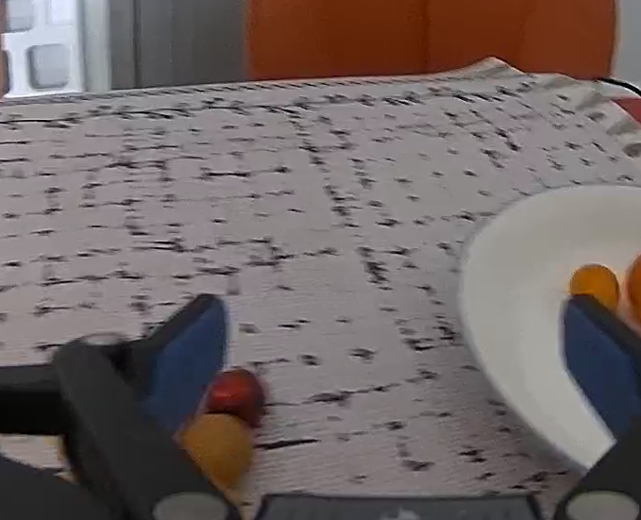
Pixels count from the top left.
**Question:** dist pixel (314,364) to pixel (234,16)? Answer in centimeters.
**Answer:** 150.8 centimeters

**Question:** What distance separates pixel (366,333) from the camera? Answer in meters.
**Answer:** 0.306 meters or so.

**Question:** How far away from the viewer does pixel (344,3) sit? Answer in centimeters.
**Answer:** 68.7 centimeters or so.

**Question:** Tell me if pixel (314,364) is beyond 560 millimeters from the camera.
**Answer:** no

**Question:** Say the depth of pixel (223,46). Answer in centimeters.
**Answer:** It's 168.2 centimeters away.

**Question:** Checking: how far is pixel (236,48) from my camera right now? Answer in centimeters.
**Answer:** Roughly 169.5 centimeters.

